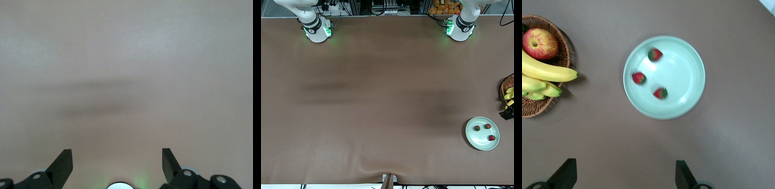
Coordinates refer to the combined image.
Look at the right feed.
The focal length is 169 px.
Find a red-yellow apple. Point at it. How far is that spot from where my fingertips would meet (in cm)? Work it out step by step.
Where the fingertips would meet: at (626, 169), depth ≈ 16.4 cm
Red-yellow apple: at (540, 44), depth ≈ 38.4 cm
Forward = object depth - fingertip depth = 38.4 - 16.4 = 22.0 cm
Right of the fingertips ≈ -21.1 cm
Down from the fingertips ≈ -20.3 cm
Straight-line distance = √(forward² + right² + down²) = √(22.0² + (-21.1)² + (-20.3)²) = 36.6 cm
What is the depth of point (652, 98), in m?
0.441
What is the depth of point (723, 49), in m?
0.407
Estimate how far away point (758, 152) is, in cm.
43.9
